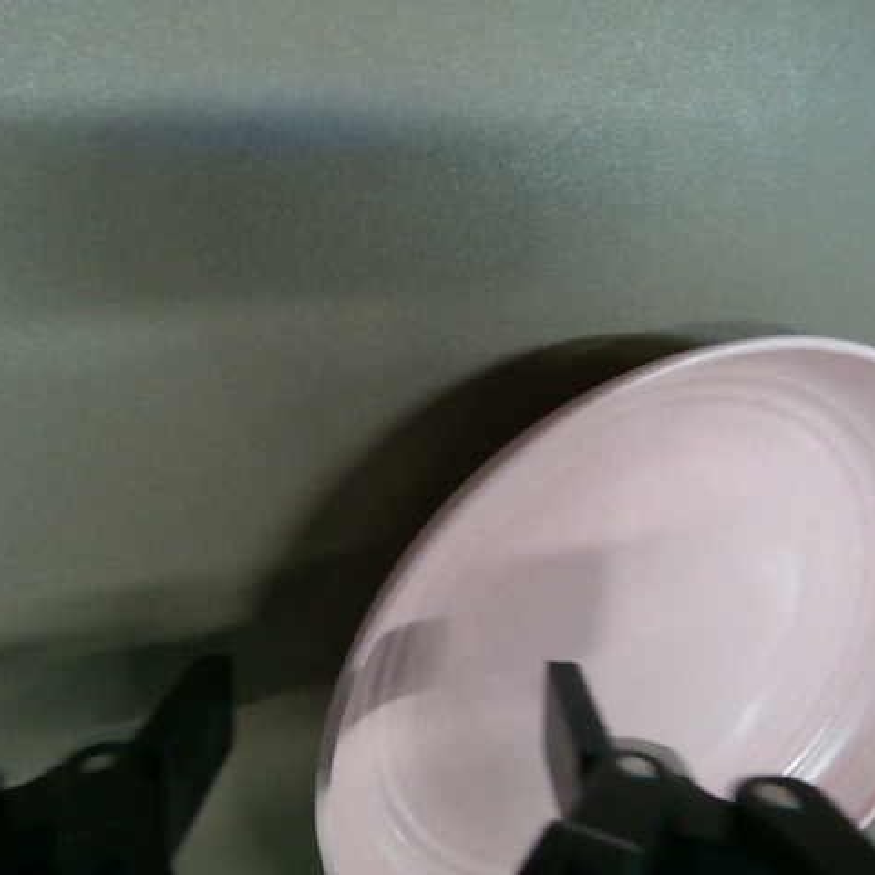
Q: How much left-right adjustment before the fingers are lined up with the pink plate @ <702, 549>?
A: It's 8.4 centimetres to the right.
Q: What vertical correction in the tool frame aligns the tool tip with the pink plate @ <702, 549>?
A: It's 3.1 centimetres up in the gripper's frame.
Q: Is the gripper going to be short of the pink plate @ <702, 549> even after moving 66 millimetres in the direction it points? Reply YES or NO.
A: NO
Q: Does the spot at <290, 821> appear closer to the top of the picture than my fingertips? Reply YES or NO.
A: NO.
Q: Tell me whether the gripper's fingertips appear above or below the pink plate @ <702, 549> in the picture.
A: In the picture, the gripper's fingertips are below the pink plate @ <702, 549>.
